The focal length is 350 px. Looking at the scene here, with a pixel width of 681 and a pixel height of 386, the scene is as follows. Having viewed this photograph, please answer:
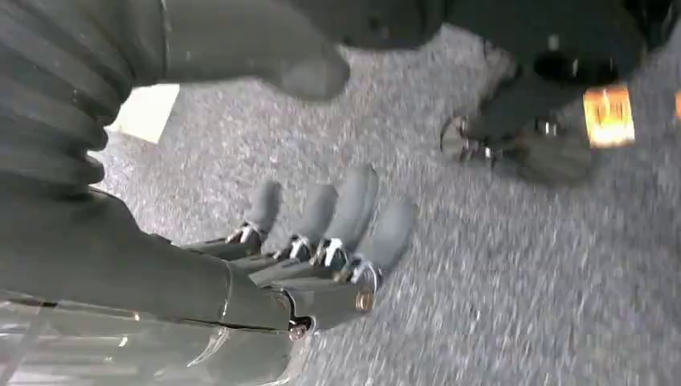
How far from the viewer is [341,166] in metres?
0.748

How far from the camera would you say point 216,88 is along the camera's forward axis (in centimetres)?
102.6

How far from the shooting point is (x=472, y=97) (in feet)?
2.051
